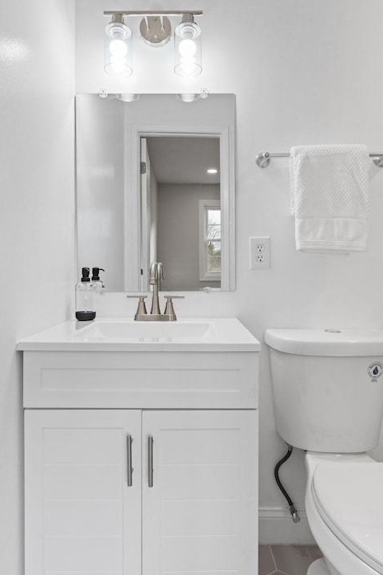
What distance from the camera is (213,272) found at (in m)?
1.66

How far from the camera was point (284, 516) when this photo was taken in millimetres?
1644

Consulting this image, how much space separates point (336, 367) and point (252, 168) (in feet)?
2.59

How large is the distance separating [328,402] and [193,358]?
567 mm

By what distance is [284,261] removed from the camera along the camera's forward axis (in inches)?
65.1

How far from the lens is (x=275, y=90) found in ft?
5.35

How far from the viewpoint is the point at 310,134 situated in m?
1.63

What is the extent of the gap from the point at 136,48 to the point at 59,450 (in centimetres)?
144

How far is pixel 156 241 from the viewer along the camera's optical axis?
1.66 m

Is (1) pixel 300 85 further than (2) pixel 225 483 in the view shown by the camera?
Yes

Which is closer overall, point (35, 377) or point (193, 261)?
point (35, 377)

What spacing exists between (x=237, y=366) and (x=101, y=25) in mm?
1393

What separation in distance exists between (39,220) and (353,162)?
1.06 metres

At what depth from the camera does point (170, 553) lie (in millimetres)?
1097

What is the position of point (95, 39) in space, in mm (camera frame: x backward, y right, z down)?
(-1644, -364, -946)

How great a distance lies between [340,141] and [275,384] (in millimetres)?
935

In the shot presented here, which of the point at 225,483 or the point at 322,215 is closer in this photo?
the point at 225,483

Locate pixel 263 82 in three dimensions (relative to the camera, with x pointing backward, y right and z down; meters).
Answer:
(-1.63, 0.28, -0.78)

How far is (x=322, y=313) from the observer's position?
165 cm

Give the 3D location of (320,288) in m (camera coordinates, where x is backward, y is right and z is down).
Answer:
(-1.65, 0.49, 0.00)

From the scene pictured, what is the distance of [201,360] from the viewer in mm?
1104
